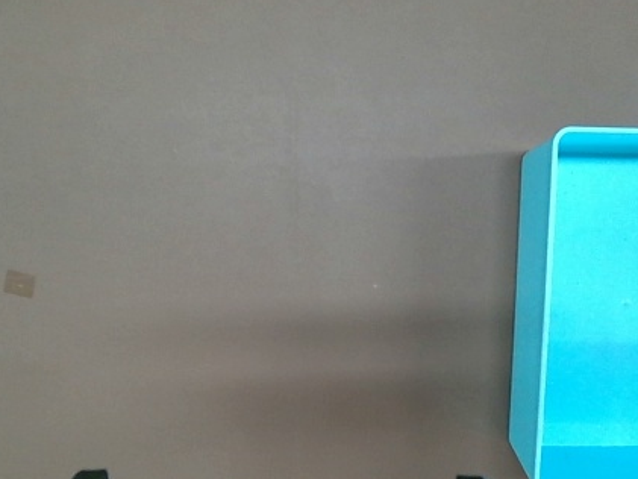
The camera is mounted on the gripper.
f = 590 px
From this vantage point, how far off is the surface at 382,62, in centimetres?
Answer:
56.8 cm.
the depth at the surface at 200,399, in centimetres?
Answer:
58.6 cm.
Estimate the distance from the camera to the surface at 588,70. Measure in centimetres.
Answer:
56.7 cm.
Depth estimate for the surface at 282,122, please. Measure in centimetres.
Answer:
57.1 cm.
Along the viewing direction, how far away is the surface at 622,11, in centimetres?
Answer:
56.4 cm.
Please report the distance between the lens and the surface at 165,141. Measure in centimetres.
Answer:
57.2 cm.
